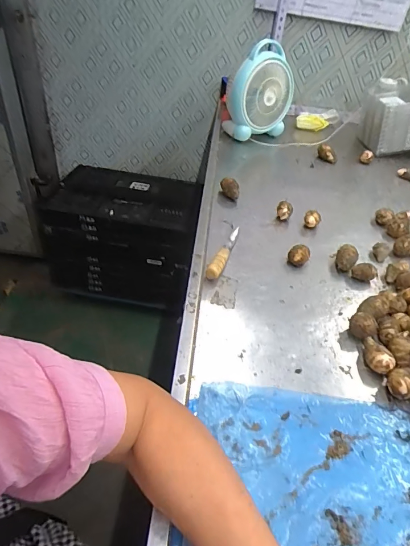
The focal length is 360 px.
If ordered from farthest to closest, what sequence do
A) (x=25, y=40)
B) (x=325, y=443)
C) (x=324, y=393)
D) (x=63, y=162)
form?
1. (x=63, y=162)
2. (x=25, y=40)
3. (x=324, y=393)
4. (x=325, y=443)

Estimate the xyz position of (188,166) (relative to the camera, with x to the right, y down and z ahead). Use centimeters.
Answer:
(-7.0, -46.0, 157.9)

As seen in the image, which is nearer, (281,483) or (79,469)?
(79,469)

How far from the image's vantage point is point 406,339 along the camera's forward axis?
0.531 m

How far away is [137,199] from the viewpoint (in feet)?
4.769

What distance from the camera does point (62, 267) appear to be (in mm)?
1499

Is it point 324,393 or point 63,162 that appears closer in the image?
point 324,393

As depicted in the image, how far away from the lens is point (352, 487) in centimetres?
41.0

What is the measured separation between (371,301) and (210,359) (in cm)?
29.1

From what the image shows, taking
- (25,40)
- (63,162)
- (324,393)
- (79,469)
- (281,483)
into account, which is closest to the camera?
(79,469)

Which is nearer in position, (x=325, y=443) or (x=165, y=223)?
(x=325, y=443)

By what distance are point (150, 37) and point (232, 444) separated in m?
1.365

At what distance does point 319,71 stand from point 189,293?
3.799 feet

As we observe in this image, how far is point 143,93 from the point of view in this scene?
1.420m

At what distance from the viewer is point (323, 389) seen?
0.501 metres

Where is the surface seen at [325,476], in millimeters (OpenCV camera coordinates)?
(138, 233, 417)

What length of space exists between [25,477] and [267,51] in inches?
43.89

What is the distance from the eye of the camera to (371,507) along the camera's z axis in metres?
0.398

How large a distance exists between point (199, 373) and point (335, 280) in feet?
1.133

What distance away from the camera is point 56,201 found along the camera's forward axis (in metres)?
1.474

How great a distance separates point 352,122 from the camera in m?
1.368

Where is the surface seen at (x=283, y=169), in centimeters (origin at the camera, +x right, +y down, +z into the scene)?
(22.7, -29.9, 104.9)

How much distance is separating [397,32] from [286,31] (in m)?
0.355
